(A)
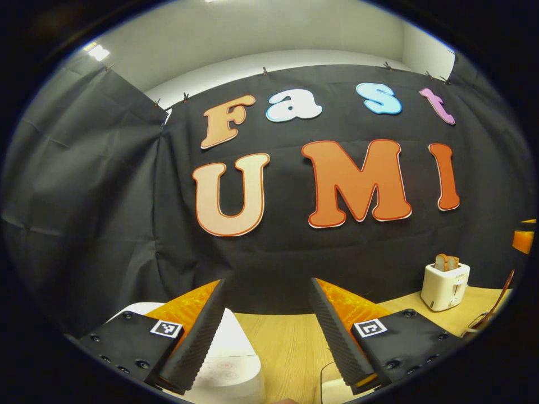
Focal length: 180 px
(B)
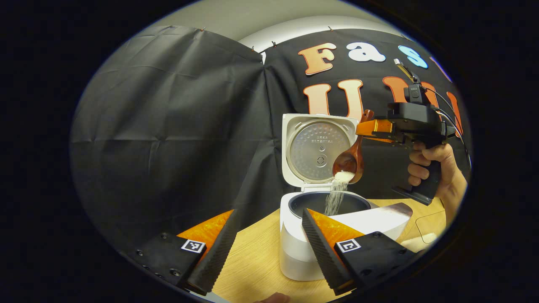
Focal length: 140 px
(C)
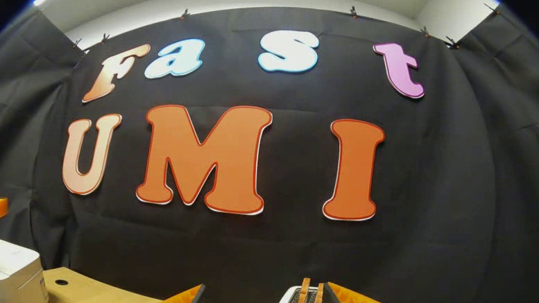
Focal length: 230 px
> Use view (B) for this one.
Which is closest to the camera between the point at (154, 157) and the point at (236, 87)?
The point at (154, 157)
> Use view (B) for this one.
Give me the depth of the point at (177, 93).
About 470 millimetres
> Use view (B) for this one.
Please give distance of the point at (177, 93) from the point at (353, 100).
About 851 millimetres
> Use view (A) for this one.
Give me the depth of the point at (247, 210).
About 415 millimetres
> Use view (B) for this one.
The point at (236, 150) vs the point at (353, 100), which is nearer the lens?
The point at (353, 100)
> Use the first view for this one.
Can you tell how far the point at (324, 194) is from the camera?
About 361 millimetres
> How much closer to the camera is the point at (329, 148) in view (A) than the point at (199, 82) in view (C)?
391 millimetres
